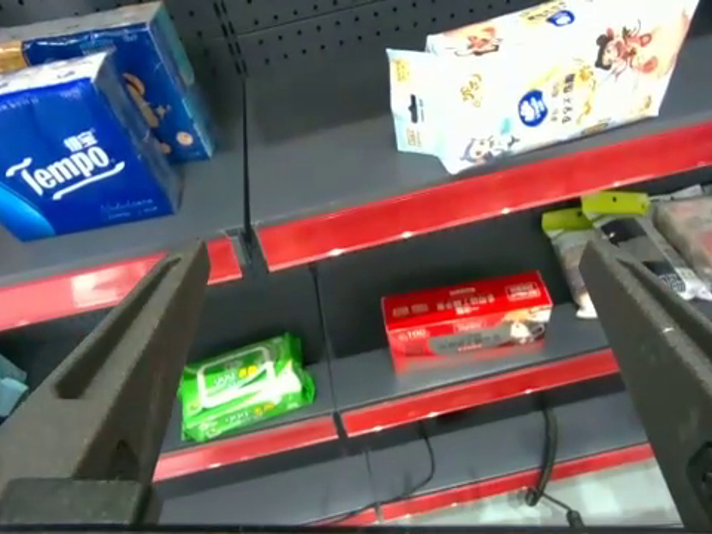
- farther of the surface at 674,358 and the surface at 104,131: the surface at 104,131
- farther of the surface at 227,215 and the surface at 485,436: the surface at 485,436
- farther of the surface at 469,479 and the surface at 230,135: the surface at 469,479
